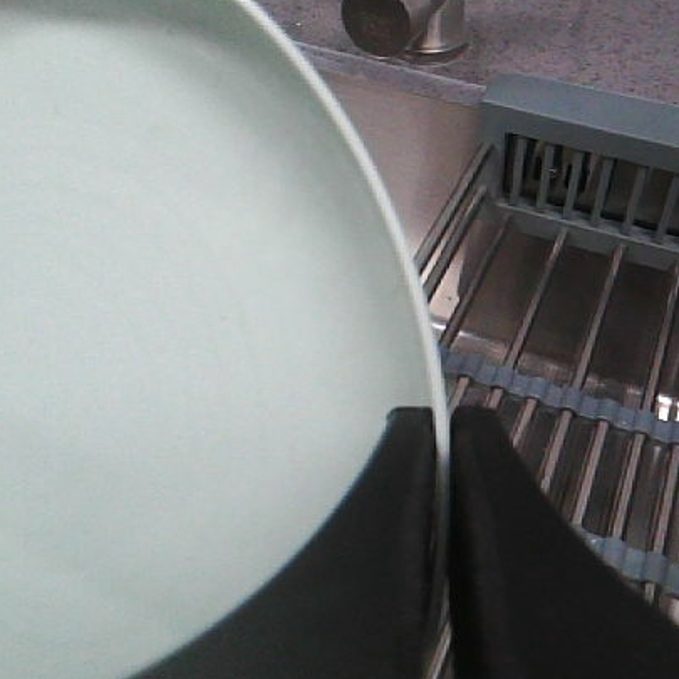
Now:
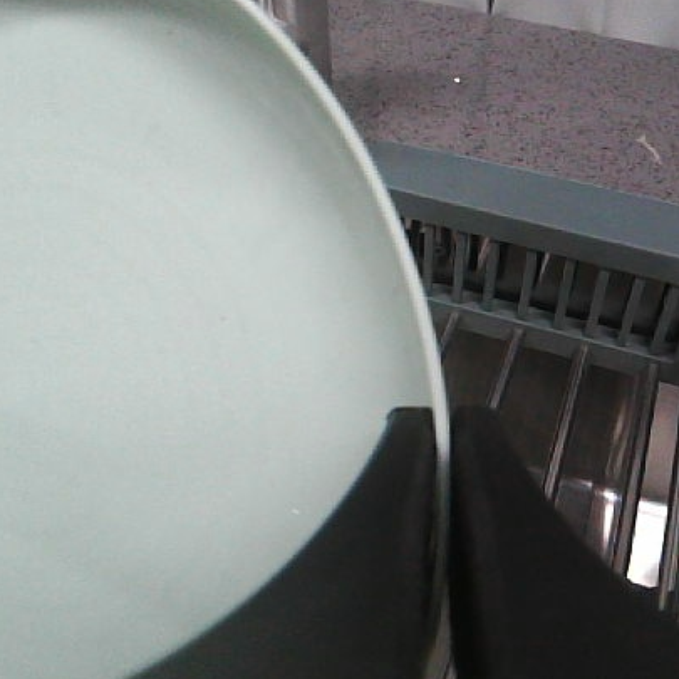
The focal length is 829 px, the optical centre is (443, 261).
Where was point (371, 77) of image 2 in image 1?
[492, 21]
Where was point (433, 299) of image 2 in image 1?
[545, 216]
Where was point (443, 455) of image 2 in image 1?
on the gripper
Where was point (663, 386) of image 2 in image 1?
out of view
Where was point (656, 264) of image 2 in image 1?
out of view
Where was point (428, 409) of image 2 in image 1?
on the gripper
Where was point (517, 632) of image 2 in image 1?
on the gripper
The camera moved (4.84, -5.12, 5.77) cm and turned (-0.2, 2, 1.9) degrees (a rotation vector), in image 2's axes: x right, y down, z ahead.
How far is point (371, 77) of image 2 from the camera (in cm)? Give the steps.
Match in image 1: (492, 21)
Lens distortion: small
Corrected for the turn = (492, 21) rotated by (0.2, -2, -1.9) degrees = (455, 17)
Parallax in x = 455 - 371 = 84 px
Pixels from centre = 455 - 443 = 12 px
Depth = (focal length × move right - pixels from centre × move ahead) / parallax = (829 × 4.84 - 12 × 5.77) / 84 = (4012.36 - 69.24) / 84 = 3943.12 / 84 = 46.9 cm
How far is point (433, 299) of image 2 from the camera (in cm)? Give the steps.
Match in image 1: (545, 216)
Lens distortion: small
Corrected for the turn = (545, 216) rotated by (0.2, -2, -1.9) degrees = (514, 210)
Parallax in y = 210 - 299 = -89 px
Pixels from centre = 210 - 261 = -51 px
Depth = (focal length × move down - pixels from centre × move ahead) / parallax = (829 × (-5.12) - (-51) × 5.77) / (-89) = (-4244.48 - (-294.27)) / (-89) = -3950.21 / (-89) = 44.4 cm
